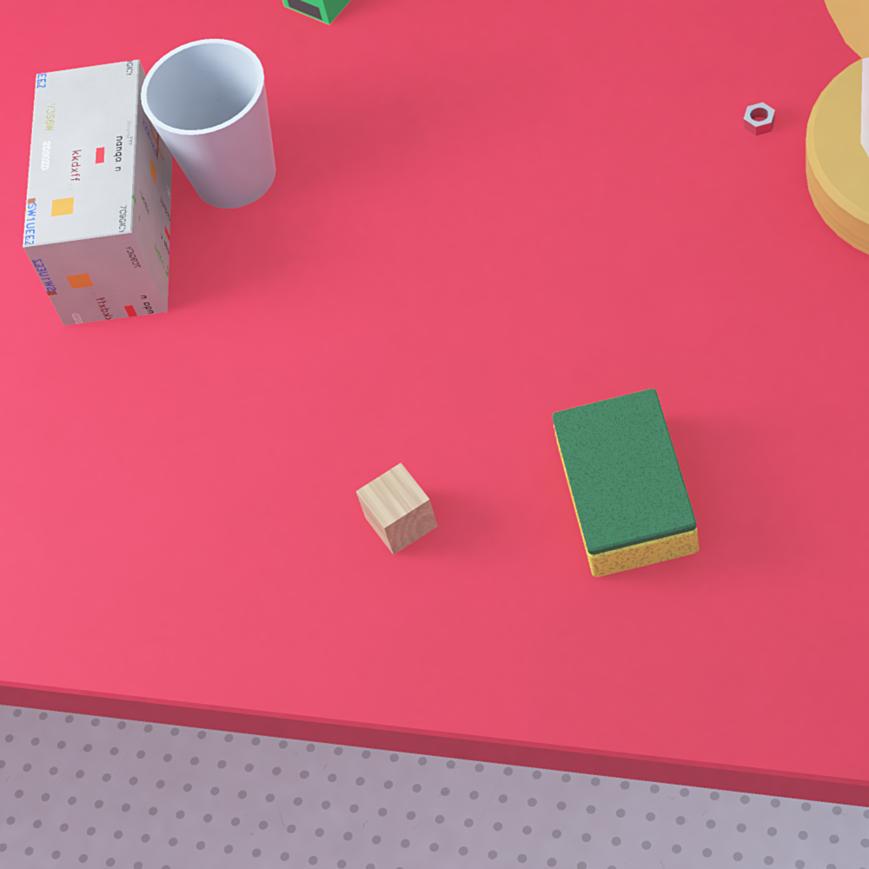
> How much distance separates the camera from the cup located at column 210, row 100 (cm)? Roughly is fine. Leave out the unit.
125
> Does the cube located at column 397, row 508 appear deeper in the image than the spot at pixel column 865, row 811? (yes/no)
No
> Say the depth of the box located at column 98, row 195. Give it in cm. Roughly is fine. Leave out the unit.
117
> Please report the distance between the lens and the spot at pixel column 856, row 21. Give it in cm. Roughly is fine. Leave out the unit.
103
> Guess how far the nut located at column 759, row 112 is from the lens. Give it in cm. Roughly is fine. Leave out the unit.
123
